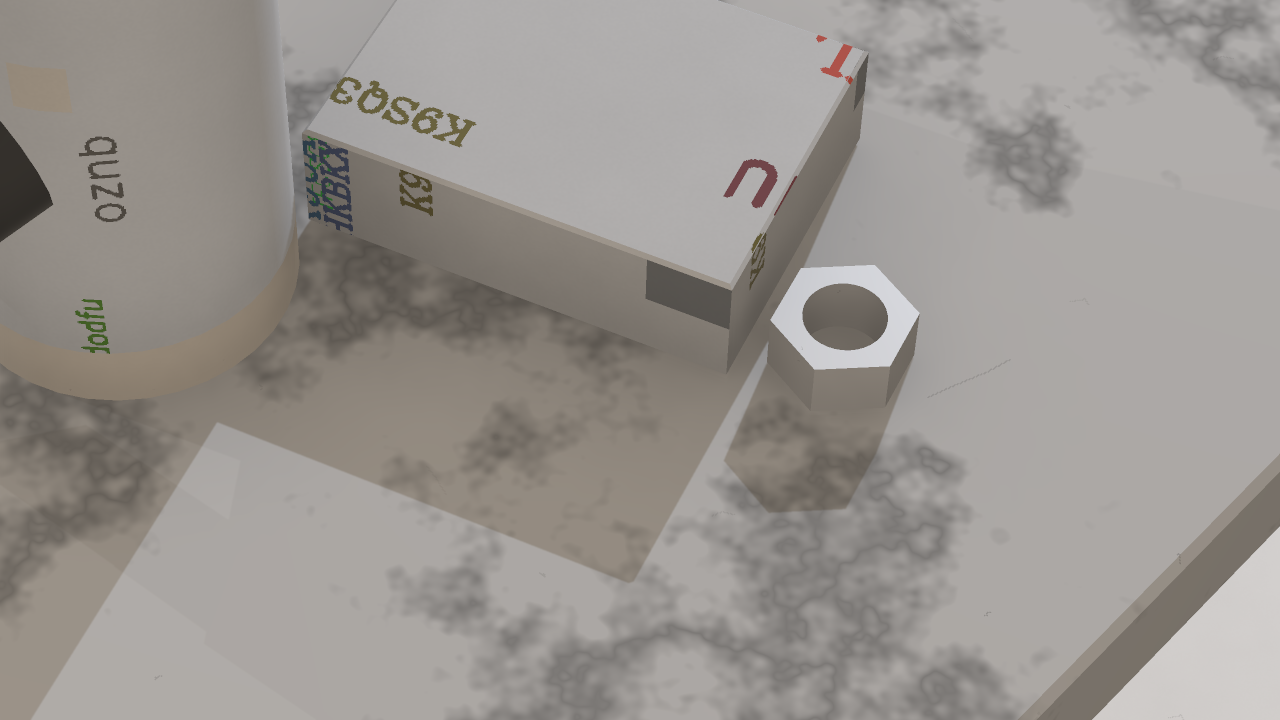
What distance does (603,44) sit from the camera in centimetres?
71.7

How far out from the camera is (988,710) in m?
0.653

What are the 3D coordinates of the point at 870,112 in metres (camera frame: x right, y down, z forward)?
(0.049, -0.052, 0.745)

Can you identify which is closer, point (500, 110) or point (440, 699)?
point (440, 699)

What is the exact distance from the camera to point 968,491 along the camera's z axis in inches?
26.93

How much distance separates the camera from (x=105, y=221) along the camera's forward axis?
0.651m

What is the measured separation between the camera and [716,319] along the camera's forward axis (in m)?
0.687

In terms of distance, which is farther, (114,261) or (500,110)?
(500,110)

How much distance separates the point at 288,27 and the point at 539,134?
0.082 metres

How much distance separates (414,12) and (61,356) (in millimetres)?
103

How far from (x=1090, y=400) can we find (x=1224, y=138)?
78 mm

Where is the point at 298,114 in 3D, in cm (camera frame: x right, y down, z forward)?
(-7.2, -5.2, 74.1)

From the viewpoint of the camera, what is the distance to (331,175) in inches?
27.85

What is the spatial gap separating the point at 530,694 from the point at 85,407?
0.110 meters

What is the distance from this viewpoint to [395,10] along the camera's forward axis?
0.721 m

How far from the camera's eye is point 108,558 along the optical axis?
26.38 inches
